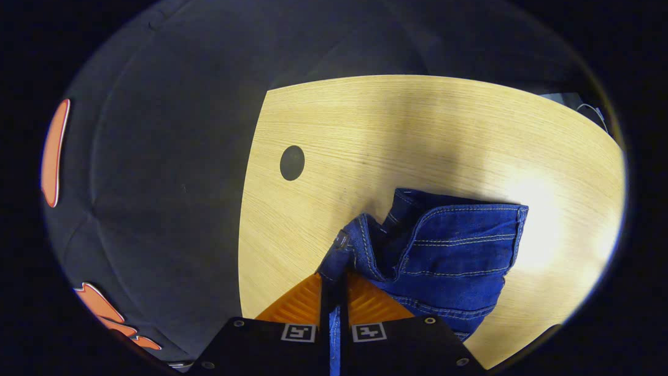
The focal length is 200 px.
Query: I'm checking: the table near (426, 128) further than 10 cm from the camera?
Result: Yes.
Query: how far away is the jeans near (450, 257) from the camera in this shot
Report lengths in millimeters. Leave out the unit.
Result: 133
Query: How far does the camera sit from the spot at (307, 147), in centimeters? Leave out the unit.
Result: 26.2
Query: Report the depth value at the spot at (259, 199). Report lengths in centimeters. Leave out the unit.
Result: 33.3
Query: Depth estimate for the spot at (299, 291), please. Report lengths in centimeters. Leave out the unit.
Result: 10.2
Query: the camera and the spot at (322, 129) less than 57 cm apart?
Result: Yes.
